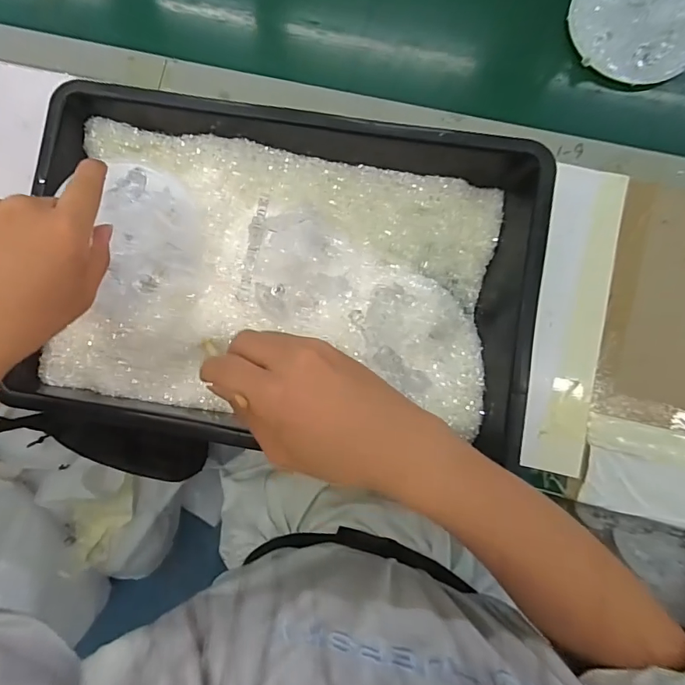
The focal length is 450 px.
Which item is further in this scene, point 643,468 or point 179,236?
point 643,468

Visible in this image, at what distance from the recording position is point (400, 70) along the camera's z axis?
457 millimetres

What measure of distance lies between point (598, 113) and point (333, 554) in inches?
20.23

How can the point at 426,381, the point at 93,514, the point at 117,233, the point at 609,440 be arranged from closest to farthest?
the point at 117,233 → the point at 426,381 → the point at 609,440 → the point at 93,514

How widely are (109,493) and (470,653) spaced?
27.50 inches

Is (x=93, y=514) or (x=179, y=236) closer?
(x=179, y=236)

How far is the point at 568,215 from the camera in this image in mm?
464

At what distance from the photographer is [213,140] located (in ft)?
1.226

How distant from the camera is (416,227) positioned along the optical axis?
42.8cm

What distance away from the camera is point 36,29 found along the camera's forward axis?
44.7 centimetres

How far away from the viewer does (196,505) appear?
3.260ft

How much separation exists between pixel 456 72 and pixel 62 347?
480 millimetres

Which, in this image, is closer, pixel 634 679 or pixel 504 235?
pixel 634 679

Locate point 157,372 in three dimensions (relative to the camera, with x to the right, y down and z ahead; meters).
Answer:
(-0.165, 0.026, 0.377)

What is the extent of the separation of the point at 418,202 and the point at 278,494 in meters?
0.328

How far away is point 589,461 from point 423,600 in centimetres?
21.4

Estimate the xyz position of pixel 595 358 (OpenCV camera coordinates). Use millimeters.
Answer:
(234, 12, 466)

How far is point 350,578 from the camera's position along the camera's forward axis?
35.9 cm

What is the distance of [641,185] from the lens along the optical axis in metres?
0.474

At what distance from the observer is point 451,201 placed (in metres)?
0.418

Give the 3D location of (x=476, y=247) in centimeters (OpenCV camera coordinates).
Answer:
(11.8, -8.9, 42.6)

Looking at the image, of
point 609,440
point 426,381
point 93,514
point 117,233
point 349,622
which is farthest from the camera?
point 93,514

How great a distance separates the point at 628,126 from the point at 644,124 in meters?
0.014
